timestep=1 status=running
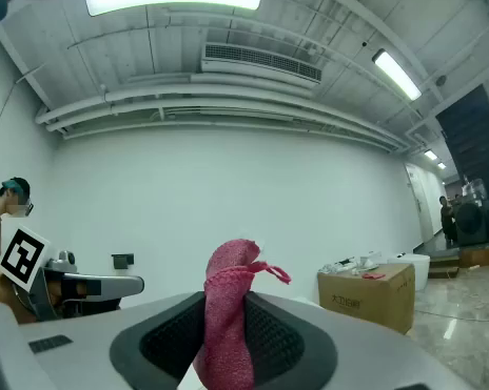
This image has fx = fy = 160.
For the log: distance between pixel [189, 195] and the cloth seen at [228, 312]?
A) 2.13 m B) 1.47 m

B)

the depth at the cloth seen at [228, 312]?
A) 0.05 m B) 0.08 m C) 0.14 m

B)

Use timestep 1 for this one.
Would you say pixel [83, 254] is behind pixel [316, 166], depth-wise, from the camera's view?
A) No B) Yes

A)

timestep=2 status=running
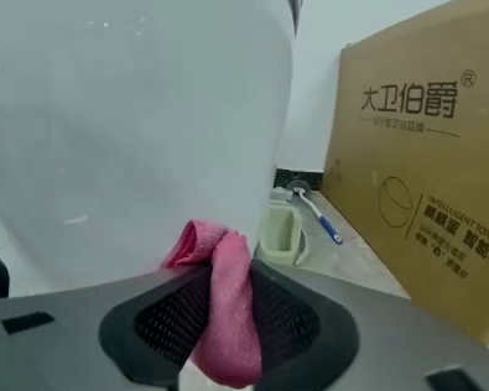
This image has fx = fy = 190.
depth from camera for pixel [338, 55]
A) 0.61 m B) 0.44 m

A)

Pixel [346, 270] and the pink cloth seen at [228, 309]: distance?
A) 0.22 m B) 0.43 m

B)

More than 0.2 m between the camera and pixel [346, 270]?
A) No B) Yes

B)

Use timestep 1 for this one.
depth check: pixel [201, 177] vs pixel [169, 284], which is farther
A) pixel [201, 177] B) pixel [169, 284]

A)

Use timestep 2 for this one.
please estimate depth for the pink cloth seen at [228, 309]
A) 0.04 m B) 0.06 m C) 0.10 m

C)

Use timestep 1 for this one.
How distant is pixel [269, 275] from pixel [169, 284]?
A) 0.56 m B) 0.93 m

B)

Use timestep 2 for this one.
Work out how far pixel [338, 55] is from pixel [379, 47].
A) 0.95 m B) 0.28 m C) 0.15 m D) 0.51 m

B)

